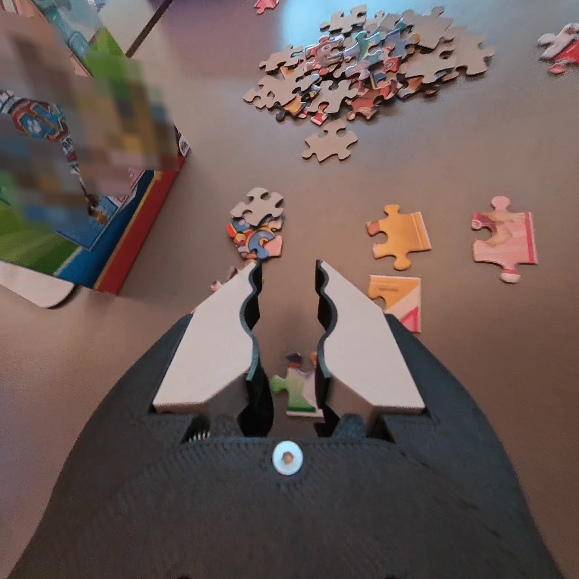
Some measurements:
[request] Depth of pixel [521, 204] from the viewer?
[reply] 169 millimeters
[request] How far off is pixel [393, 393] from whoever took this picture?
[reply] 65 millimeters
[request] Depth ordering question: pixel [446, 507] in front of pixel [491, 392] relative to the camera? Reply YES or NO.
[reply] YES
